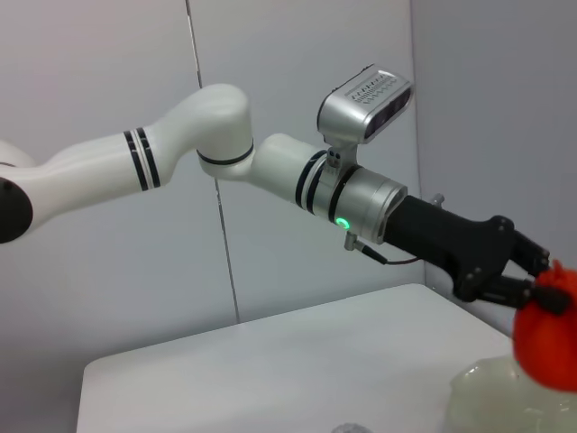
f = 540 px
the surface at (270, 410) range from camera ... 688 millimeters
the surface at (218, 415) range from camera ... 692 millimeters
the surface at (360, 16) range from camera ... 893 millimeters
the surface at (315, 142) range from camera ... 920 millimeters
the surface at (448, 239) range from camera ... 457 millimeters
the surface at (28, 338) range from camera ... 858 millimeters
